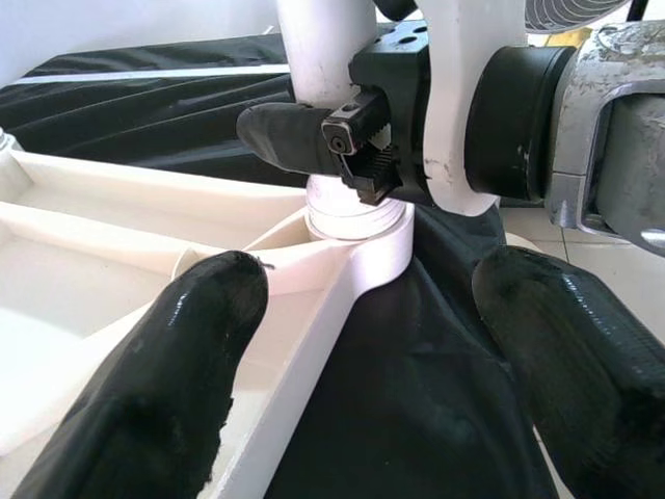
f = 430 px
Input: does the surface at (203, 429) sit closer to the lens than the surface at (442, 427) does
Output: Yes
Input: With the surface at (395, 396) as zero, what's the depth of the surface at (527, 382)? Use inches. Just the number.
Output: -6
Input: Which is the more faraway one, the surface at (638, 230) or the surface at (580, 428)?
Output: surface at (638, 230)
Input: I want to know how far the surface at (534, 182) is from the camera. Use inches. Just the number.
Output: 4
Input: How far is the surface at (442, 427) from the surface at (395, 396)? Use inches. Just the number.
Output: 1
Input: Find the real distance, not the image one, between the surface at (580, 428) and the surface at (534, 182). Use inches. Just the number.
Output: 3
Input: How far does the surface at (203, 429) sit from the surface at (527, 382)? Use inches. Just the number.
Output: 2
